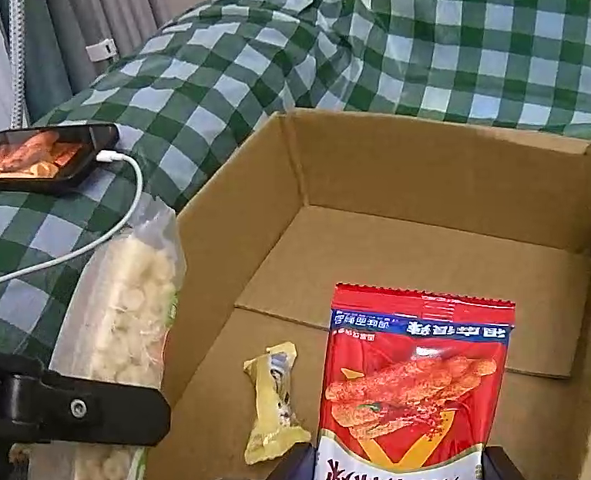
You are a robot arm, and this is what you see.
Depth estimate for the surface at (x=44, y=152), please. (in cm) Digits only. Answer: 44.6
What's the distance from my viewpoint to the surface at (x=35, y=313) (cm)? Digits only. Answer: 37.2
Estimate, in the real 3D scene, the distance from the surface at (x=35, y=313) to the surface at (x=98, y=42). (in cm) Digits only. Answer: 65.3
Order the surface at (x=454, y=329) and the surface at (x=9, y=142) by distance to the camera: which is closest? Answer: surface at (x=454, y=329)
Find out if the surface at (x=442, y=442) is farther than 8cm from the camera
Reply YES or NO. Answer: YES
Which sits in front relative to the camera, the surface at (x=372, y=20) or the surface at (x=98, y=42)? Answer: surface at (x=372, y=20)
